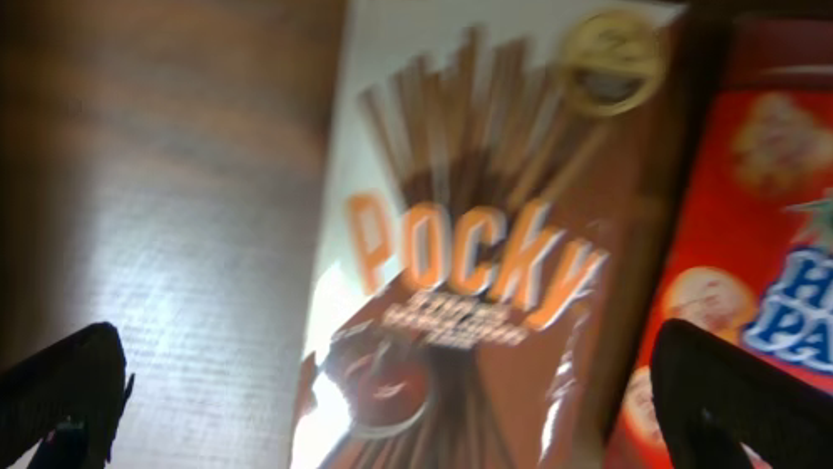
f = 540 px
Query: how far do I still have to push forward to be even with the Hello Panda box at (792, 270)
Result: 0.031 meters
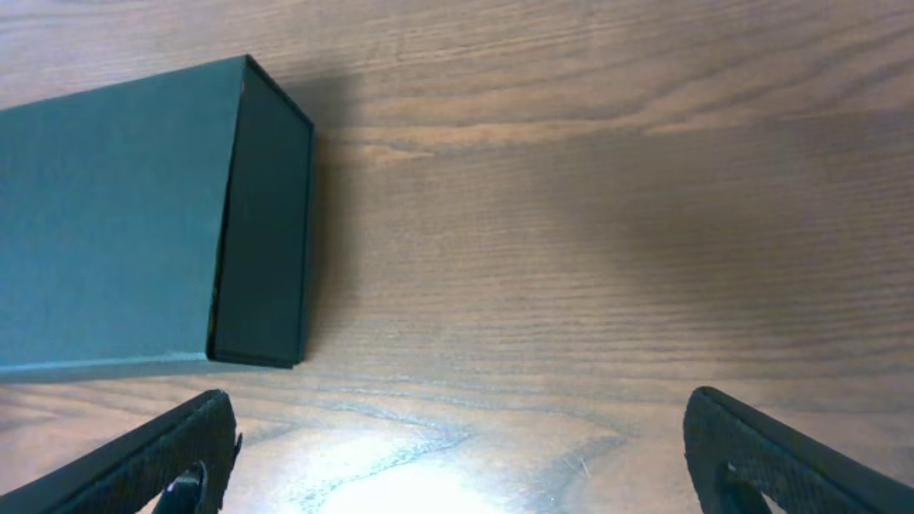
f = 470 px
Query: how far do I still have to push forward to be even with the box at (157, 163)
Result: 0.188 meters
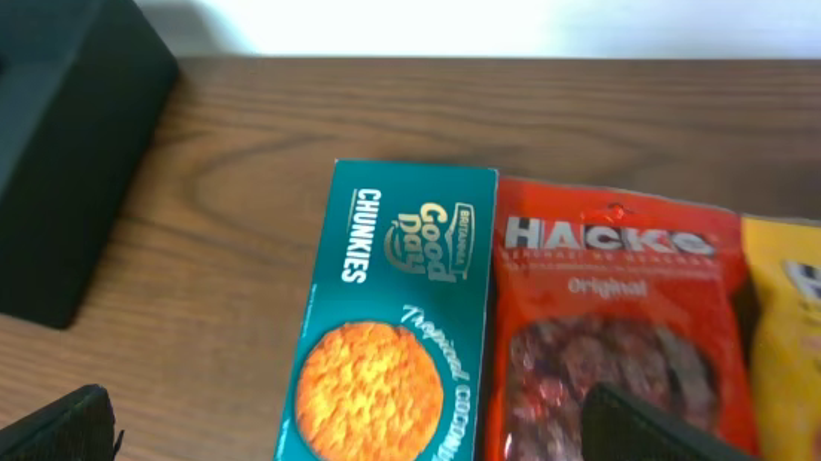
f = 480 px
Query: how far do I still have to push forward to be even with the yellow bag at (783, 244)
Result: 0.120 meters
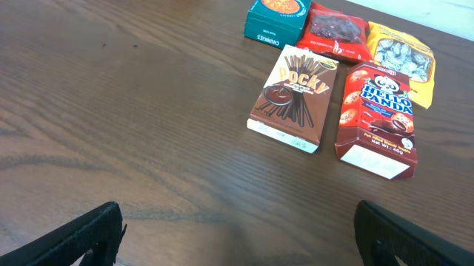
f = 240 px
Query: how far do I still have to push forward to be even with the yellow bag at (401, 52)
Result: 0.302 meters
